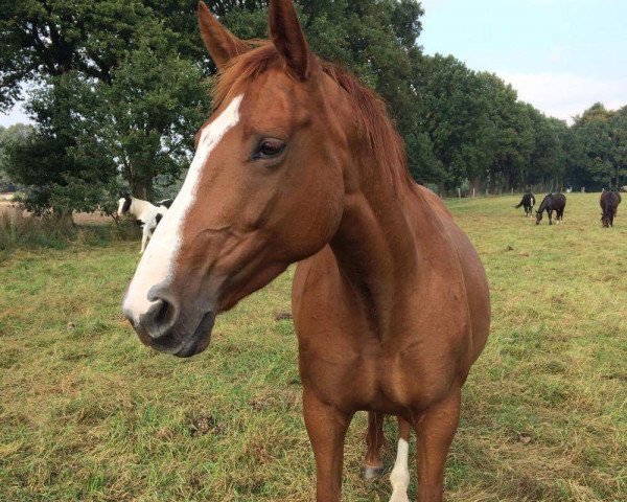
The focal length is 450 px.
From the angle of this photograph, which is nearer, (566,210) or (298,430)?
(298,430)

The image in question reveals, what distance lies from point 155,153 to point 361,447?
12.8 m

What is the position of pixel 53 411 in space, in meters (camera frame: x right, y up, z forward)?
(-2.10, -1.29, 3.64)

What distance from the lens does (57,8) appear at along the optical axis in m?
13.2

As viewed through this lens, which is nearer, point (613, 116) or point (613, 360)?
point (613, 360)

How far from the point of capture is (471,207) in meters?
32.2

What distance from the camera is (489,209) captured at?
29.0 m

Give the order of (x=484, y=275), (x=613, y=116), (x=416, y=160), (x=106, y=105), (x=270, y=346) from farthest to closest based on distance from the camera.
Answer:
(x=613, y=116) → (x=416, y=160) → (x=106, y=105) → (x=270, y=346) → (x=484, y=275)

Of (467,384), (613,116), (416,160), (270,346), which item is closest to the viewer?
(467,384)

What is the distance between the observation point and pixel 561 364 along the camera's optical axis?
4.59m

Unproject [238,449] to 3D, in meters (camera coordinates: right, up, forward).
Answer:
(-0.52, -1.39, 3.16)

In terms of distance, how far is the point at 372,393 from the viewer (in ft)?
6.43

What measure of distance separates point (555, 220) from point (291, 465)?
20960 mm

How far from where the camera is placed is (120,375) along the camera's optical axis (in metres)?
4.33

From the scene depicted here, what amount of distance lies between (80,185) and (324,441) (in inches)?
543

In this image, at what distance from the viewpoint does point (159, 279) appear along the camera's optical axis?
1.18 metres

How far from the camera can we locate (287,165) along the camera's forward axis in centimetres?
135

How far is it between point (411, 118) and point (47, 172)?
17.8 metres

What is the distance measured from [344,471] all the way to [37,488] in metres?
1.94

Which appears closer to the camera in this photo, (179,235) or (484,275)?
(179,235)

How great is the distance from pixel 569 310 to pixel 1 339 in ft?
24.3

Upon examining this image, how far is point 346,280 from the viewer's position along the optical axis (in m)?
1.86

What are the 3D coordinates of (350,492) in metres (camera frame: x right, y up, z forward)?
(0.23, -1.52, 2.84)
